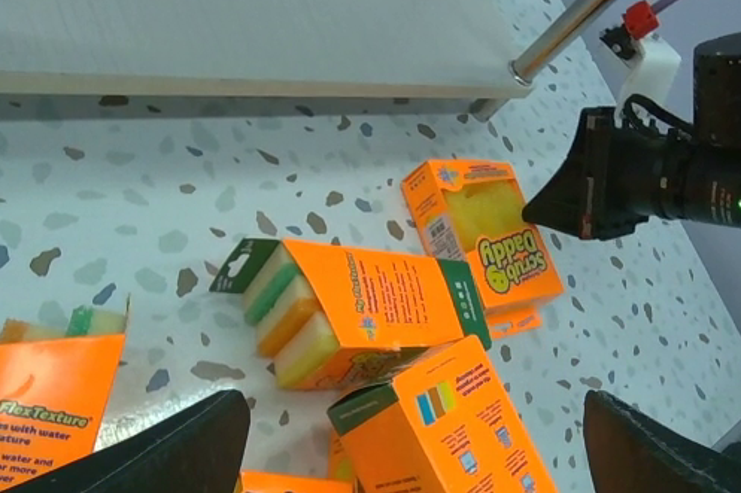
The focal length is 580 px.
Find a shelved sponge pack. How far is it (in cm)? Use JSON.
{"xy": [340, 315], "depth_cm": 32.5}
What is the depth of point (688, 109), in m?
0.80
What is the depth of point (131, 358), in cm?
32.2
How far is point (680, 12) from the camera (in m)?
0.78
